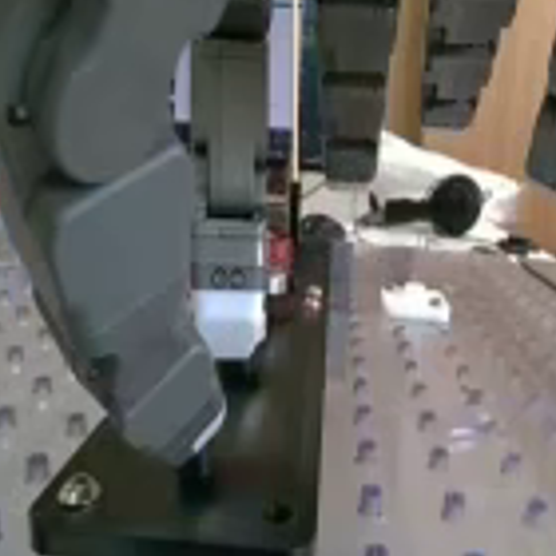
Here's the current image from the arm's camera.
* **the spot at pixel <85, 224> distance from viewpoint:** 7 cm
* **the spot at pixel <442, 387>–the spot at pixel <490, 490> distance:** 7 cm
* **camera-to-spot at pixel <415, 77> distance:** 271 cm
* **depth to the spot at pixel <490, 490>:** 16 cm
* **depth at the spot at pixel <89, 502>:** 13 cm
* **point-to-point distance the spot at pixel <89, 502>–the spot at pixel <85, 224>:** 8 cm
